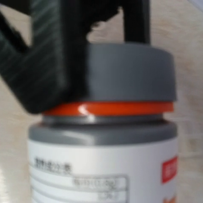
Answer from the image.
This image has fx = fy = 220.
At what distance from the camera does the bottle at column 102, row 169 appear, in centimeters? Roughly is fine. Answer in JSON. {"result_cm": 5}
I'm trying to tell which is farther from the camera, the spot at pixel column 109, row 7 or the spot at pixel column 160, row 80. Answer in JSON. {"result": "spot at pixel column 109, row 7"}
How far off is the spot at pixel column 164, row 177 from whoever took this picture, in centimeters? Roughly is fine. Answer in JSON. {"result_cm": 6}
Which is closest to the camera between the spot at pixel column 13, row 13 and the spot at pixel column 129, row 107? Answer in JSON. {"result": "spot at pixel column 129, row 107"}
